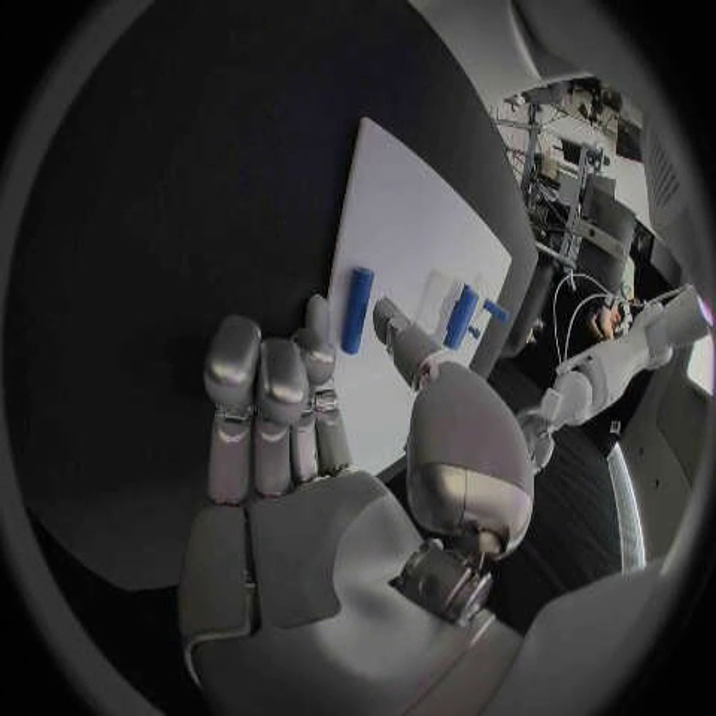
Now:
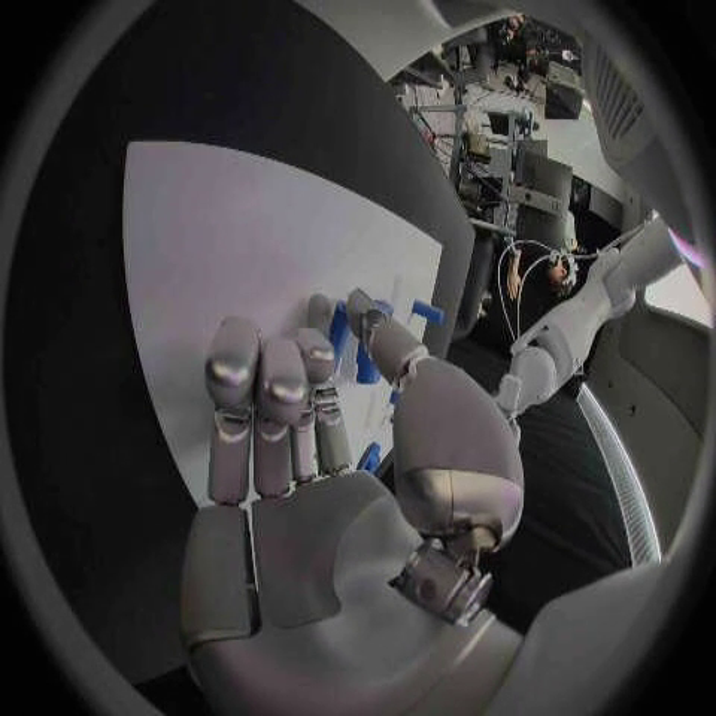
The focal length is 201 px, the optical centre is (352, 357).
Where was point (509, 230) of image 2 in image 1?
[570, 261]
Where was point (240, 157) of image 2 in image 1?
[417, 159]
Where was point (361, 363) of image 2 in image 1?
[450, 329]
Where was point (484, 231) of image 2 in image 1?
[545, 257]
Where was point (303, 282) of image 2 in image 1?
[430, 256]
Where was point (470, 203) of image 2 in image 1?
[536, 226]
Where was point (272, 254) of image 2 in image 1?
[420, 229]
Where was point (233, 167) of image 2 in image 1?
[413, 164]
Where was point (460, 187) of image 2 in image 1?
[528, 207]
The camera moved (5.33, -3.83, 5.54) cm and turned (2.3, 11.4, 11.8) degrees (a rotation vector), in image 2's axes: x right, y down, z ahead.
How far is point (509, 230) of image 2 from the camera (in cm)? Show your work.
In image 1: (570, 261)
Lens distortion: too large to triangulate
Depth ≈ 86.2 cm
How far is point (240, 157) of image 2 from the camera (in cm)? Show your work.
In image 1: (417, 159)
Lens distortion: too large to triangulate
Depth ≈ 7.0 cm
